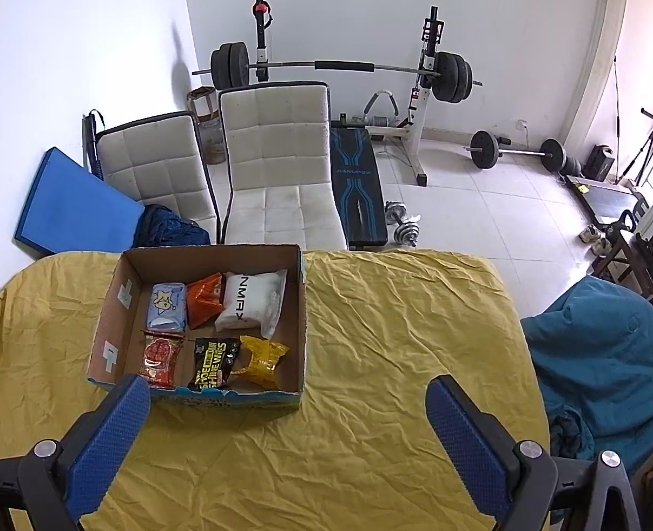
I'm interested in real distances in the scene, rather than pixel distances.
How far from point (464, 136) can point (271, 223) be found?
1.893m

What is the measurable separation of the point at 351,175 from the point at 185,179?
3.046 ft

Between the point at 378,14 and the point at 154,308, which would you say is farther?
the point at 378,14

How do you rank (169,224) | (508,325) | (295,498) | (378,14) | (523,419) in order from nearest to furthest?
(295,498) < (523,419) < (508,325) < (169,224) < (378,14)

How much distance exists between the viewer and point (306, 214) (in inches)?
45.40

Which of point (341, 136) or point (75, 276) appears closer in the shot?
point (75, 276)

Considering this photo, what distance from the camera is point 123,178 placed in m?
0.944

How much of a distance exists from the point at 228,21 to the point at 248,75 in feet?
1.534

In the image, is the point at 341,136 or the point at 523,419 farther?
the point at 341,136

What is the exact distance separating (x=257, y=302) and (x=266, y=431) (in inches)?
7.92

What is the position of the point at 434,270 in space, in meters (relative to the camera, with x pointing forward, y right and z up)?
(0.647, 0.217, -0.008)

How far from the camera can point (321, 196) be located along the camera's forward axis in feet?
3.970

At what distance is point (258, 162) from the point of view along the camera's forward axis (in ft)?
3.814

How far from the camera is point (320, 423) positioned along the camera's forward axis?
46.4cm

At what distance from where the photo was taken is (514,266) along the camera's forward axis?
5.267 feet

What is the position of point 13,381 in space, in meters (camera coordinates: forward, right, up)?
(0.413, -0.619, -0.229)

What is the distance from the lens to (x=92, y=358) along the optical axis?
1.284 feet

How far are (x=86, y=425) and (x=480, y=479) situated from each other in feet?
0.366

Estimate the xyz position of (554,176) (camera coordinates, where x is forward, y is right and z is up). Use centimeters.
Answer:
(223.5, 191.5, 74.7)

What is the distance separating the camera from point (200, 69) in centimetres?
178.7

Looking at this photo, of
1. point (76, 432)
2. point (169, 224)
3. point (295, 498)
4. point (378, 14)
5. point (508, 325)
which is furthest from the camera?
point (378, 14)

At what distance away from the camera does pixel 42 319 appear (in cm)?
50.7

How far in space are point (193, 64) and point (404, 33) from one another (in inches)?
51.64
